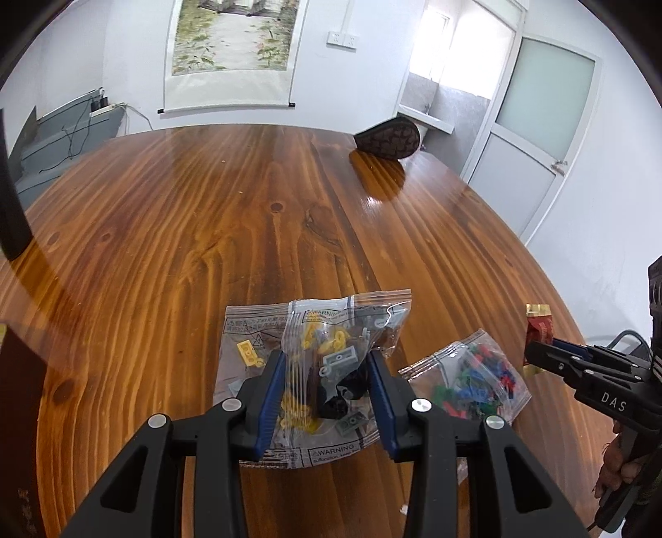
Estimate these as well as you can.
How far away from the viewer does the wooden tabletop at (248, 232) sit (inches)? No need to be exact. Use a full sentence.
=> The distance between the lens and the wooden tabletop at (248, 232) is 9 in.
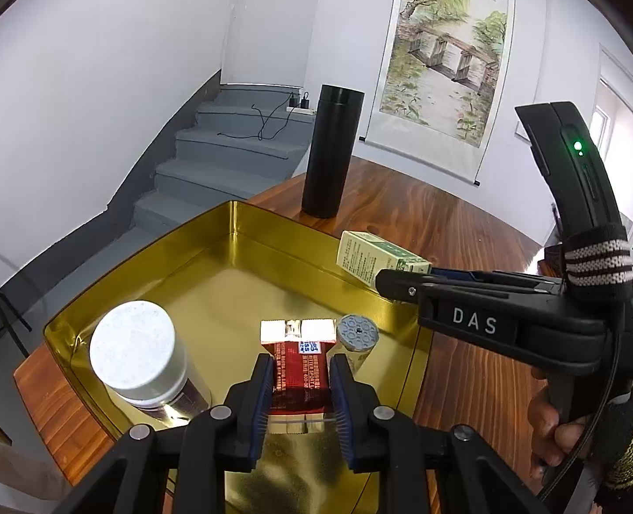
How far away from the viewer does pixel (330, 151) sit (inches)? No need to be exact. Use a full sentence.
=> The distance between the lens and pixel (330, 151) is 15 in.
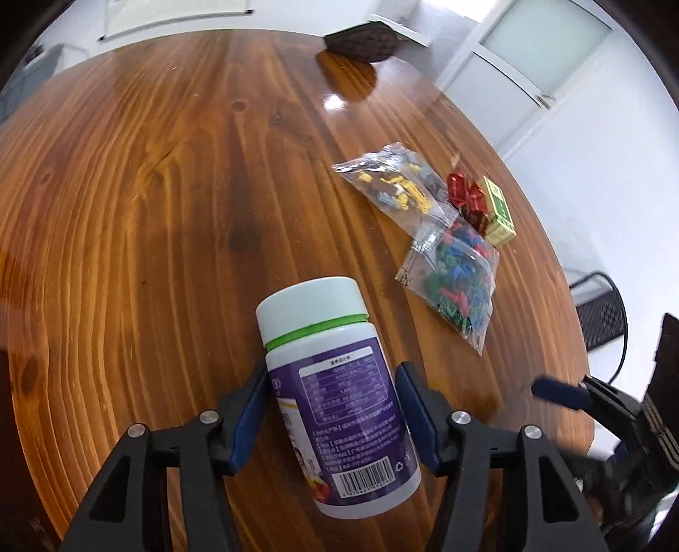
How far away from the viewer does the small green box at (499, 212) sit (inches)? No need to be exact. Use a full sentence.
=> The distance between the lens and the small green box at (499, 212) is 8 in.
